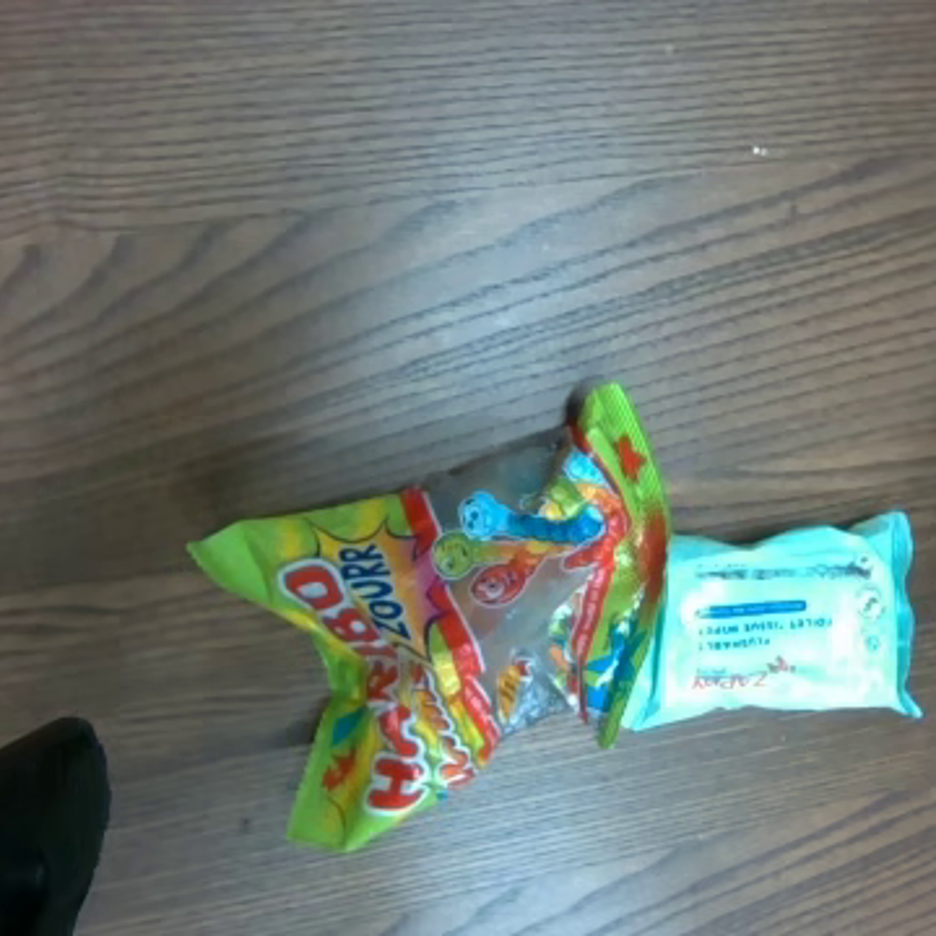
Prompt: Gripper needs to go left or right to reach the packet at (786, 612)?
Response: right

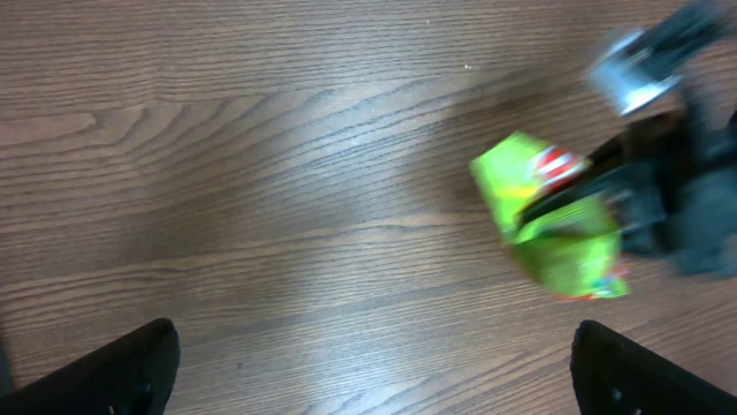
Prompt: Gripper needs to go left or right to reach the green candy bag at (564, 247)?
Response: right

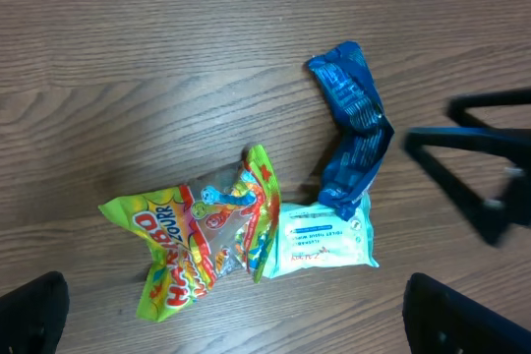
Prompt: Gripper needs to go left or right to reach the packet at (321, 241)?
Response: right

